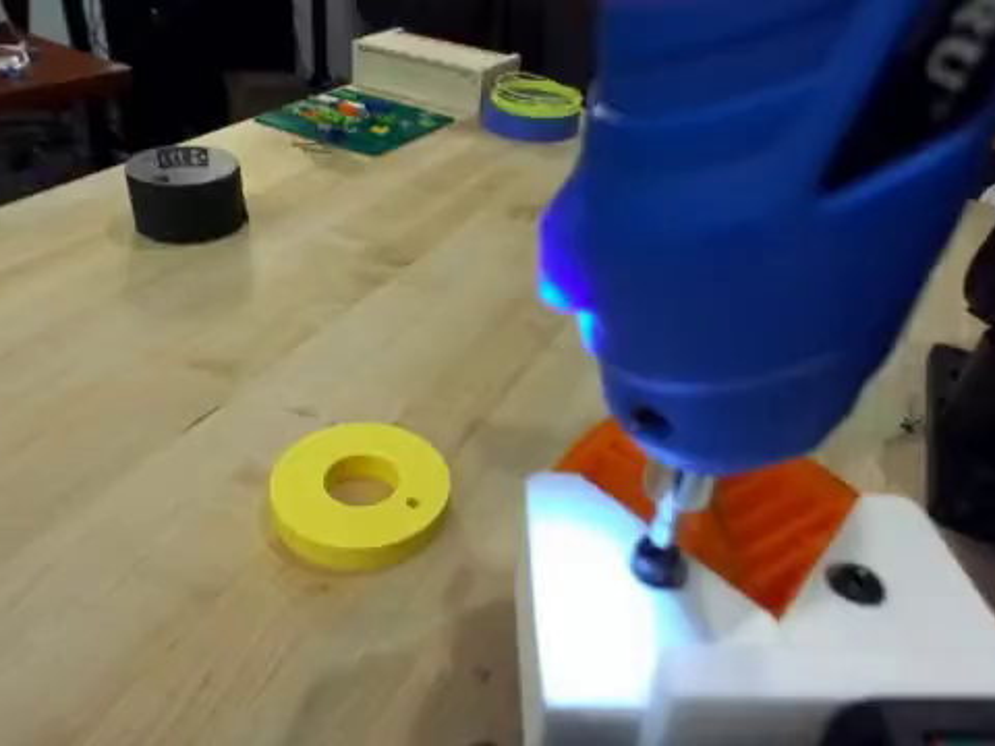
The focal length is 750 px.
narrower than 0.05 m, the black tape roll at [187, 187]?
Answer: no
